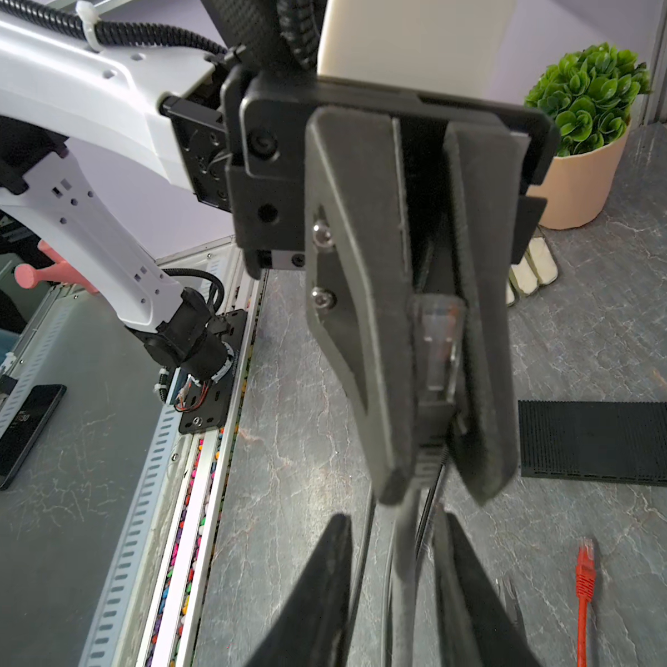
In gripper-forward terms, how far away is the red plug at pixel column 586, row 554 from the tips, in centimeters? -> 14.0 centimeters
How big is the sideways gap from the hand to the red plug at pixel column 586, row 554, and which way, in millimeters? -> right 171 millimeters
